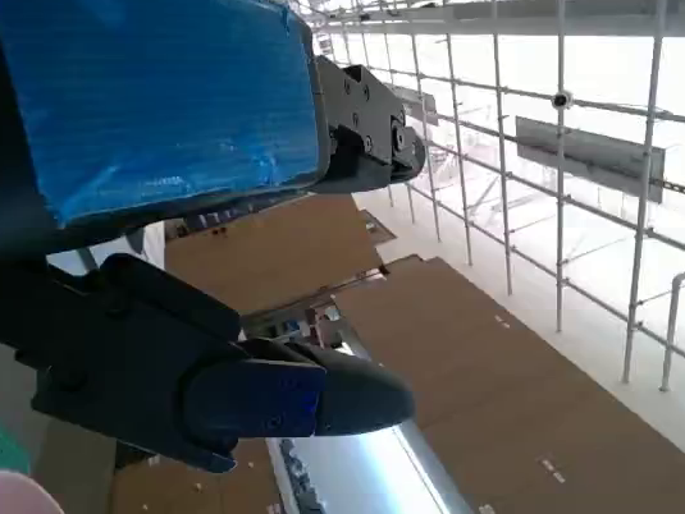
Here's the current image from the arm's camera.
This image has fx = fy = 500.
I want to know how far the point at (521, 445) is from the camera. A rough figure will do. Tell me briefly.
2.3 m, roughly.

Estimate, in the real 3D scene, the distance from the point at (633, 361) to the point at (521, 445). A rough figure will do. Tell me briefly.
1.3 m or so.

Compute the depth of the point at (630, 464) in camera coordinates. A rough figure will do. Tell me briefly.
It's 2.2 m away.

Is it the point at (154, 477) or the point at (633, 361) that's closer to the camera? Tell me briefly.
The point at (154, 477), by the look of it.

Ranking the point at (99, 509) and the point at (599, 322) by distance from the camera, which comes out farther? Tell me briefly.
I'd go with the point at (599, 322).

